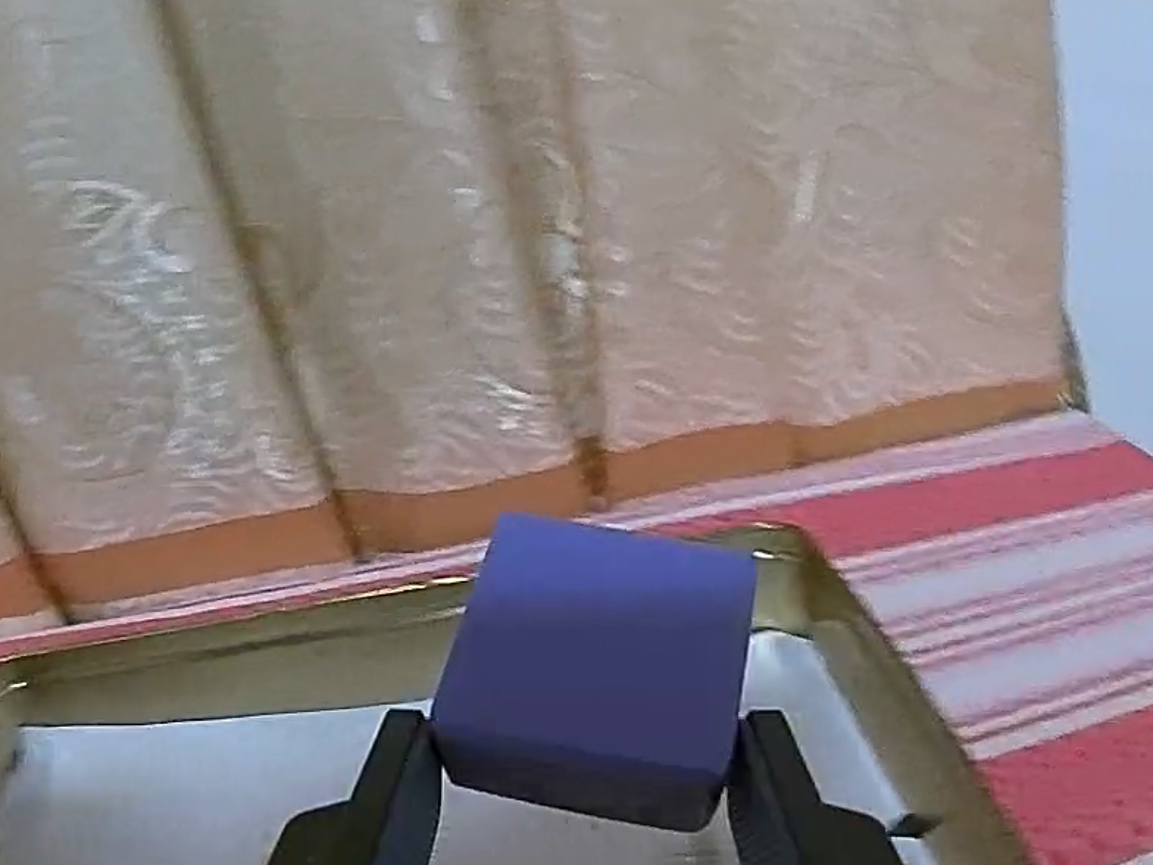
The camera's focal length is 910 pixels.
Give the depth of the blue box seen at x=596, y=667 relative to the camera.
About 0.118 metres
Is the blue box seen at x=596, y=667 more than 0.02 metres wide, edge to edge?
Yep
